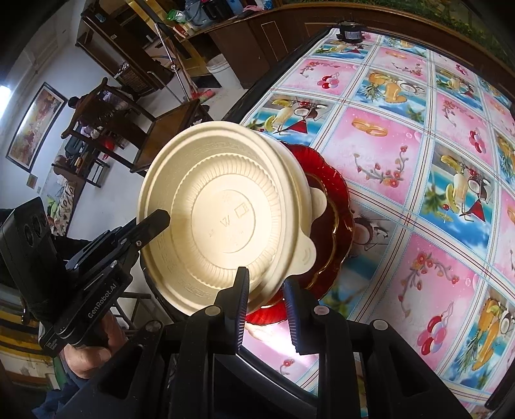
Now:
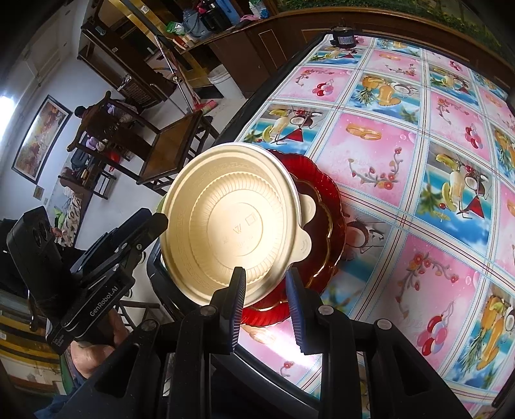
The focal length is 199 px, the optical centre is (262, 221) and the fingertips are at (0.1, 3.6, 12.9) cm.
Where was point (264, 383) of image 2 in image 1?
[263, 382]
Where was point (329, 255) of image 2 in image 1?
[335, 251]
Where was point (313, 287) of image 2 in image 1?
[318, 284]
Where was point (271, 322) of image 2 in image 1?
[273, 321]
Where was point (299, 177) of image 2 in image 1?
[304, 170]
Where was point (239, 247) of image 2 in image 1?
[227, 242]
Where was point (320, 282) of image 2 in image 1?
[325, 280]
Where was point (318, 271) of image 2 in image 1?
[323, 267]
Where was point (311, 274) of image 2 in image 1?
[316, 271]
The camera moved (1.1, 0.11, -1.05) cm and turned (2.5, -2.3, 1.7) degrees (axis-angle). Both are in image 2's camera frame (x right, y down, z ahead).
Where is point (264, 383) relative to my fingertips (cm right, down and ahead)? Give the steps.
Match in image 1: (263, 382)
Lens distortion: too large to triangulate
Depth by eye ≈ 18.0 cm
Right of the camera ≈ 0.1 cm
Down from the camera ≈ 19.4 cm
Offset = (right, down, depth) - fingertips = (0.1, 19.4, 18.0) - (0.1, 3.6, 12.9) = (0.0, 15.8, 5.1) cm
Between the fingers? no
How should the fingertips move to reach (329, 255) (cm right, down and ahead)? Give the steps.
Match in image 1: (335, 251)
Lens distortion: small
With the camera's turn undone = (335, 251) rotated by (-2.5, 2.3, -1.7) degrees = (346, 258)
Shift in x = 346 - 329 = 17 px
Pixels from centre = 346 - 262 = 84 px
Depth = (focal length · move right - pixels from centre · move ahead) / shift = (199 · 1.1 - 84 · (-1.05)) / 17 = (218.9 - (-88.2)) / 17 = 307.1 / 17 = 18.1 cm
Right of the camera ≈ 6.4 cm
Down from the camera ≈ 3.2 cm
Offset = (right, down, depth) - fingertips = (6.4, 3.2, 18.1) - (0.1, 3.6, 12.9) = (6.3, -0.4, 5.2) cm
Between the fingers? no
